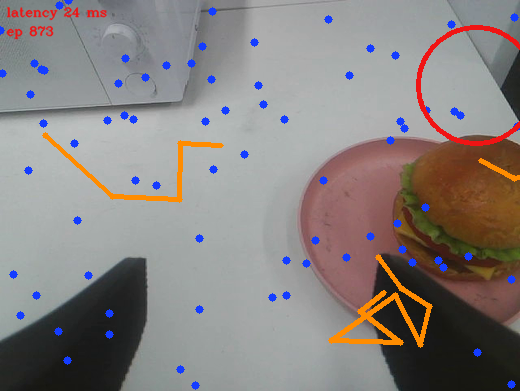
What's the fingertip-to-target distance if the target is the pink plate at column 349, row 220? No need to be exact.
approx. 292mm
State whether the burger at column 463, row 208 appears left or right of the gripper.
right
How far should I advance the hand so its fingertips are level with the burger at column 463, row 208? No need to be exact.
approx. 170mm
